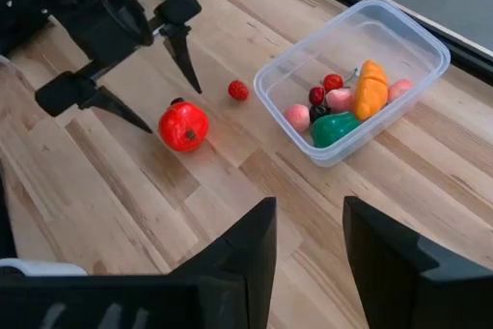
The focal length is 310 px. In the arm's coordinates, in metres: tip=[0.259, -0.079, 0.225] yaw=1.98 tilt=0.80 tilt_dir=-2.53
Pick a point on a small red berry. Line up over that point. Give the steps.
Small red berry: pixel (237, 89)
Going straight down, the gripper lands at: (341, 266)
Gap right in the picture ≈ -0.117 m
Gap up in the picture ≈ 0.218 m
Picture right, in the arm's axes = (cos(yaw), sin(yaw)) = (cos(1.98), sin(1.98)) = (-0.398, 0.917)
Picture up, in the arm's axes = (-sin(yaw), cos(yaw)) = (-0.917, -0.398)
Move = gap right · picture right + gap up · picture up = -0.117 · (-0.398, 0.917) + 0.218 · (-0.917, -0.398) = (-0.153, -0.194) m
Goal = tip + move = (0.259, -0.079) + (-0.153, -0.194) = (0.106, -0.273) m
Length of the move = √((-0.153)² + (-0.194)²) = 0.247 m
Lined up already (within 0.02 m)? 0.247 ≥ 0.02, so no
